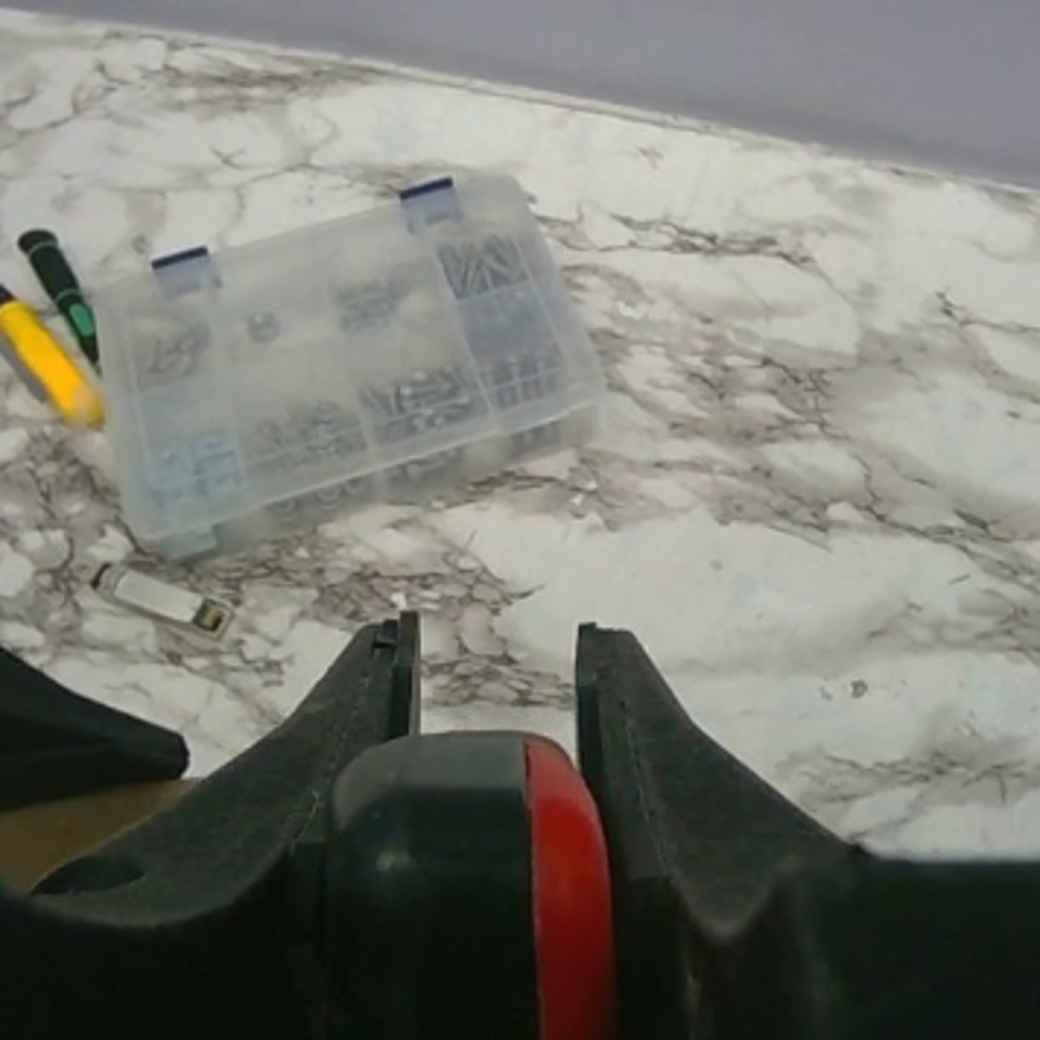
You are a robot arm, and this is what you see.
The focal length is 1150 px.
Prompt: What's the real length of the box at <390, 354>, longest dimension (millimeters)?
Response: Probably 201 millimeters.

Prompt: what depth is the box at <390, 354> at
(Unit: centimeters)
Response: Approximately 48.7 centimeters.

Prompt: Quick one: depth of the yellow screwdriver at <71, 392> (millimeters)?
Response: Looks like 518 millimeters.

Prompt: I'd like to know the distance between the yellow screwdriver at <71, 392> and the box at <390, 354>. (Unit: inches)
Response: Close to 6.0 inches.

